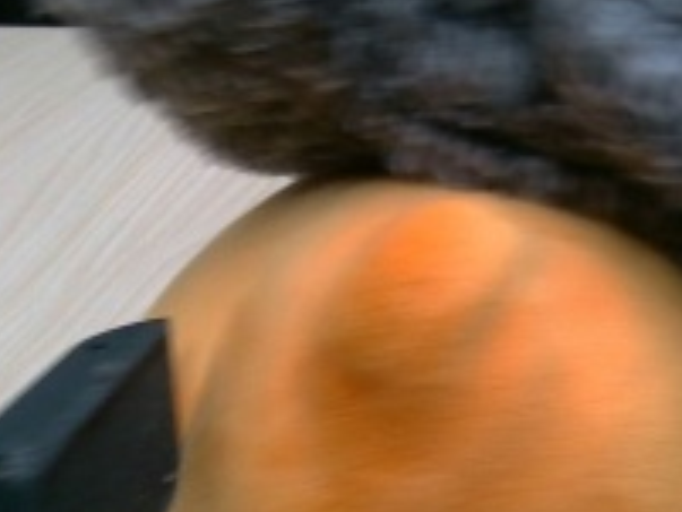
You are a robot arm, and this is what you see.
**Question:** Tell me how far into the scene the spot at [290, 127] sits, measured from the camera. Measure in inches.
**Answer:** Approximately 4.0 inches.

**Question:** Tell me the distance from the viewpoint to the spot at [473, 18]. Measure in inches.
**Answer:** Maybe 3.5 inches.

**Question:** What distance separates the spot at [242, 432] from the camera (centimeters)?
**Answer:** 8.7 centimeters or so.

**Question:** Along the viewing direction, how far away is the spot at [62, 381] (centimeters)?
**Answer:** It's roughly 7.5 centimeters from the lens.

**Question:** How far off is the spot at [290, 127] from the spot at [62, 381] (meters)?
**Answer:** I'd say 0.045 meters.

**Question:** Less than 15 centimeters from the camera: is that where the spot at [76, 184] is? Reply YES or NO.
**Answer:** NO.

